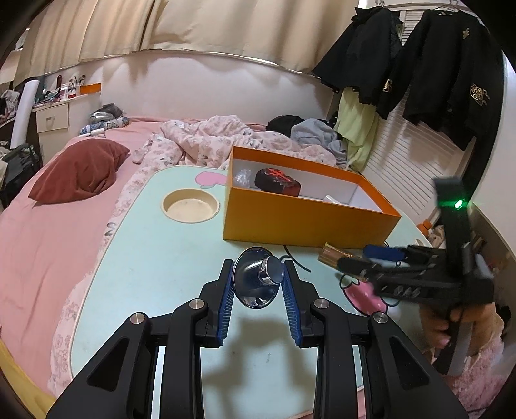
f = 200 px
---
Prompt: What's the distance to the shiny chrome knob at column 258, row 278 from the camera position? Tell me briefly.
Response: The depth is 10.4 centimeters.

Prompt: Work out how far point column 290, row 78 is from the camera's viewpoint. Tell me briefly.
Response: Maybe 121.1 centimeters.

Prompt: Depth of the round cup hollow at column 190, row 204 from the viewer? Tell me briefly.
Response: The depth is 27.0 centimeters.

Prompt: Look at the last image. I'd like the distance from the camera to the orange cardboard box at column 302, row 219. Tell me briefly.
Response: The orange cardboard box at column 302, row 219 sits about 20.6 centimeters away.

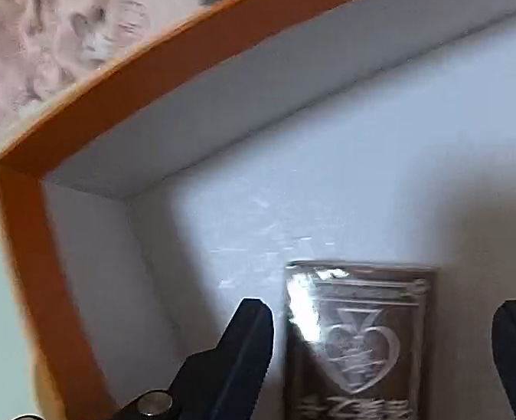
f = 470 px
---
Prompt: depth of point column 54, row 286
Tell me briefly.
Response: The camera is 10.9 centimeters from point column 54, row 286.

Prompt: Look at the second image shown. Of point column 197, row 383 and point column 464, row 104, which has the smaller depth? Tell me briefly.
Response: Looks like point column 197, row 383.

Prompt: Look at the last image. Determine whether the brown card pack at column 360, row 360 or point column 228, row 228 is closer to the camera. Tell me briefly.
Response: The brown card pack at column 360, row 360 is closer.

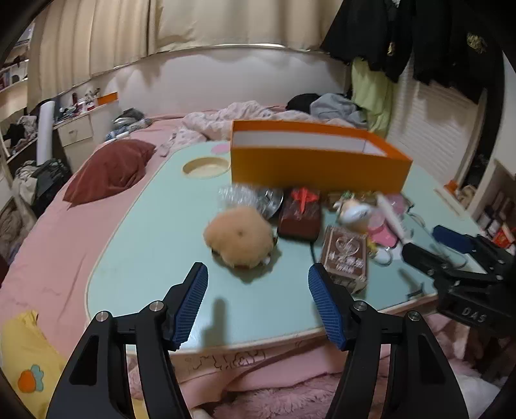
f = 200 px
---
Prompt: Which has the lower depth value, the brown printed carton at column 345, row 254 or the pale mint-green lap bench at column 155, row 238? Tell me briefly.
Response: That would be the brown printed carton.

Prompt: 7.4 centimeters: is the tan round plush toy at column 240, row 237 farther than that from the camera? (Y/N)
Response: Y.

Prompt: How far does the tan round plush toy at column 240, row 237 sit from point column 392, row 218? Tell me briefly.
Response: I'd say 17.7 centimeters.

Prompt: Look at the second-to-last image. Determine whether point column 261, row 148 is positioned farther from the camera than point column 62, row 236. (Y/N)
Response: Y.

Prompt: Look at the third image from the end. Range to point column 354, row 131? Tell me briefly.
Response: Point column 354, row 131 sits about 99.3 centimeters away.

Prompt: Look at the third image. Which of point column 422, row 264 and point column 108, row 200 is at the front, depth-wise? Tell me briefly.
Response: Point column 422, row 264, I think.

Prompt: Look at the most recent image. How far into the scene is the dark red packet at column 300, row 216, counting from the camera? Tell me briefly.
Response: I'd estimate 16.9 centimeters.

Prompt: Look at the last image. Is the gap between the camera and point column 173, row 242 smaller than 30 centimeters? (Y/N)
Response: Y.

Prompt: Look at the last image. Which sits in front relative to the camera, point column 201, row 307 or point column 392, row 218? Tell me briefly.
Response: Going with point column 201, row 307.

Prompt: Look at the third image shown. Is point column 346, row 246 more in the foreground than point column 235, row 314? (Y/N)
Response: N.

